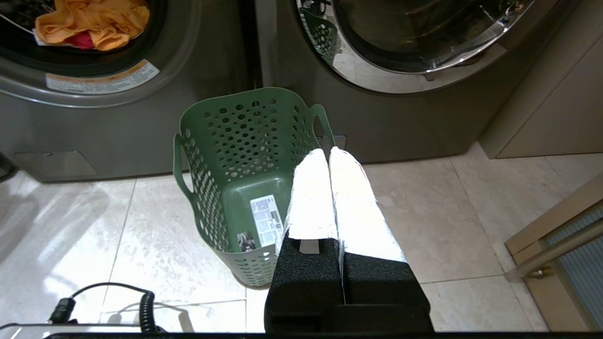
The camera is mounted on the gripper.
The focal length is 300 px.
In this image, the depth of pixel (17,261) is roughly 77.5 centimeters.
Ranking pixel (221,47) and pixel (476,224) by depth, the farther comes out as pixel (476,224).
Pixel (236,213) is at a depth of 86.0 centimeters.
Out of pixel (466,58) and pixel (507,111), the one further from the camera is pixel (507,111).
